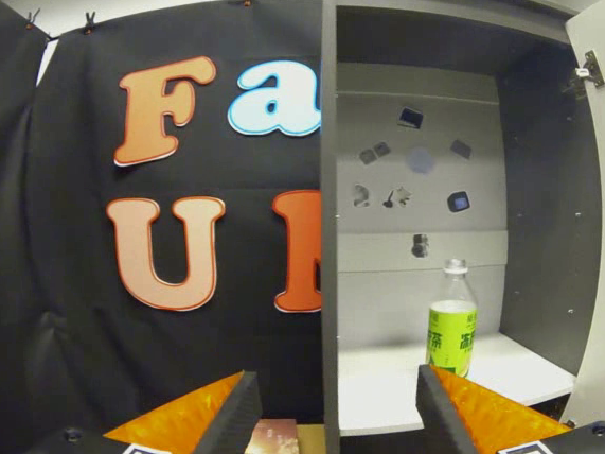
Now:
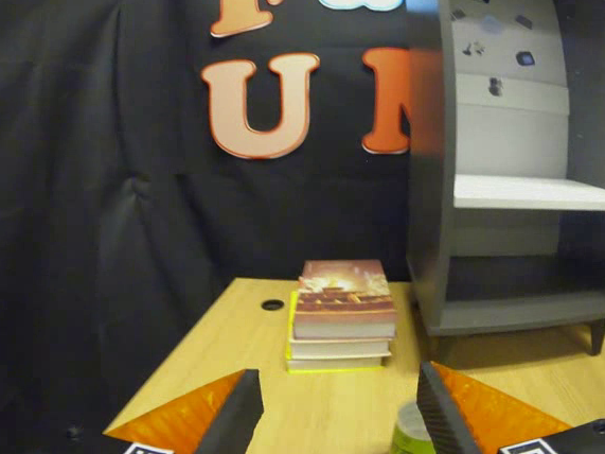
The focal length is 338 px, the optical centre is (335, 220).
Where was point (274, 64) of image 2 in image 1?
[178, 208]
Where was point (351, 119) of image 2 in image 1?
[262, 275]
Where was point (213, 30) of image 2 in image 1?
[117, 156]
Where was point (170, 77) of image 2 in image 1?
[79, 203]
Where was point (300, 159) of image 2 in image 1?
[211, 314]
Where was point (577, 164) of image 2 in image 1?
[511, 321]
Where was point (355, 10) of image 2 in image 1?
[268, 135]
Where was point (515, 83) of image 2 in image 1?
[444, 237]
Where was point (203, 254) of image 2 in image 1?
[129, 382]
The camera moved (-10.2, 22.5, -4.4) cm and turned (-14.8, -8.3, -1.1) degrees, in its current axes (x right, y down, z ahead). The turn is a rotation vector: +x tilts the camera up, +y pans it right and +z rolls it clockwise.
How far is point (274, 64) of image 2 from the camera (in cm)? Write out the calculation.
Same point in image 1: (178, 208)
Lens distortion: too large to triangulate
Depth ≈ 81.8 cm
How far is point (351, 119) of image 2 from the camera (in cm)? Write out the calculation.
Same point in image 1: (262, 275)
Lens distortion: too large to triangulate
Depth ≈ 83.7 cm
